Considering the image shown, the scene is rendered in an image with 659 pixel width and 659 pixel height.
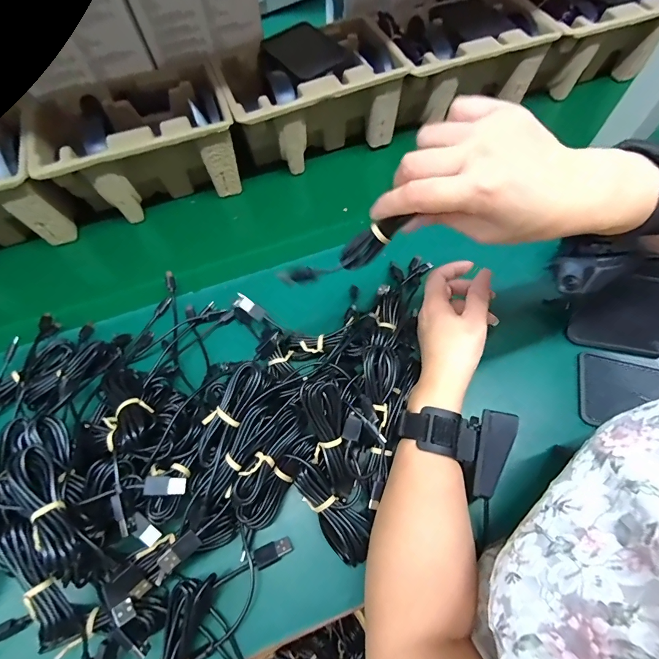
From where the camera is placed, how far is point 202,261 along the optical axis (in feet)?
1.760

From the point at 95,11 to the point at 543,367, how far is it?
634 mm

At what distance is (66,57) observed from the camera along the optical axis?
1.373 ft

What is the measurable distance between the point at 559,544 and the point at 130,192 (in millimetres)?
543

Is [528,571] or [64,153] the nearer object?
[528,571]

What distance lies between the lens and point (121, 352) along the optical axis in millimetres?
389

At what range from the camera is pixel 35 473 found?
263mm

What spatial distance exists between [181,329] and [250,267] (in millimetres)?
117

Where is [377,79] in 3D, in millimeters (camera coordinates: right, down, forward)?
(58, -301, 433)

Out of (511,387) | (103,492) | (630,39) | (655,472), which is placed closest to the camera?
(655,472)

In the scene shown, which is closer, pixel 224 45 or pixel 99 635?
pixel 99 635

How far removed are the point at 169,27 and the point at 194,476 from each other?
0.524 m

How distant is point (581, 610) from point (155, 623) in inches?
11.56

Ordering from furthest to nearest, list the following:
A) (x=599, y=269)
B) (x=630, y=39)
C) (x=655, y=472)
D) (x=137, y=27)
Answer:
(x=630, y=39), (x=137, y=27), (x=599, y=269), (x=655, y=472)

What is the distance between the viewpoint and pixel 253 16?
1.535 ft

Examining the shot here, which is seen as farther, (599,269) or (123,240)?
(123,240)

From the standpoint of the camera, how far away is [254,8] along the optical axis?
46.1 cm

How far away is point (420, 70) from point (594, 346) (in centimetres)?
38.6

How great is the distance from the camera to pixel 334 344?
0.364 meters

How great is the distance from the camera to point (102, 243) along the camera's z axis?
1.645 ft

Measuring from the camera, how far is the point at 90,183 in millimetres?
424

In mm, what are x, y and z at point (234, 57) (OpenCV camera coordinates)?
(-124, -354, 469)

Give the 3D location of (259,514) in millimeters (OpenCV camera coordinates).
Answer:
(-60, 159, 309)
